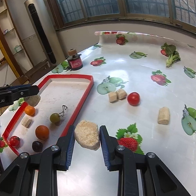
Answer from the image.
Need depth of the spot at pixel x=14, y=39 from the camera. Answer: Depth: 1.260m.
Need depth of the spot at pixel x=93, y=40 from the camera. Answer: Depth: 1.519m.
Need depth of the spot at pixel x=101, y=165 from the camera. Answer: Depth: 0.169m.
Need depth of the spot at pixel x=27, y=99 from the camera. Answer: Depth: 0.172m.
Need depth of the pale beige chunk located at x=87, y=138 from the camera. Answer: Depth: 0.101m.
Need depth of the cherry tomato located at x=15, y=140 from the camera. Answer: Depth: 0.197m.
